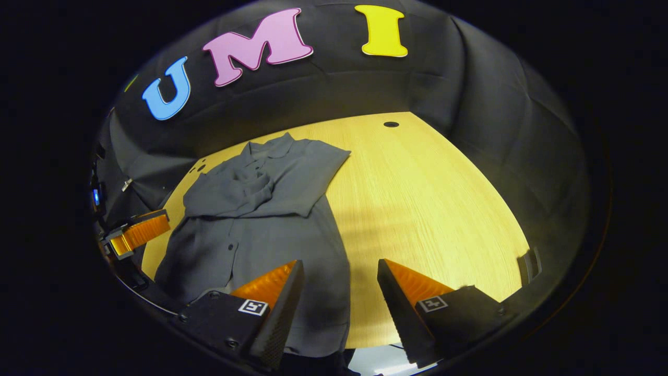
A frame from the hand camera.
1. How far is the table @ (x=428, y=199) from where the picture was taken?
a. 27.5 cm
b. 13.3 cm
a.
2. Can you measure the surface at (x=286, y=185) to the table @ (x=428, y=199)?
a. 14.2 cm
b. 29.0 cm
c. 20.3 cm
b.
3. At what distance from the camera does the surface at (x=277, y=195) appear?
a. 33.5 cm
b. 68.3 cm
a.
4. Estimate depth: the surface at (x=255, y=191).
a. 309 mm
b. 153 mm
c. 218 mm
a.
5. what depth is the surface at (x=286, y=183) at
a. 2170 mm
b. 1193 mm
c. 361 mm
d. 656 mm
c.
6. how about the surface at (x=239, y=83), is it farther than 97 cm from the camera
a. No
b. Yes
a.
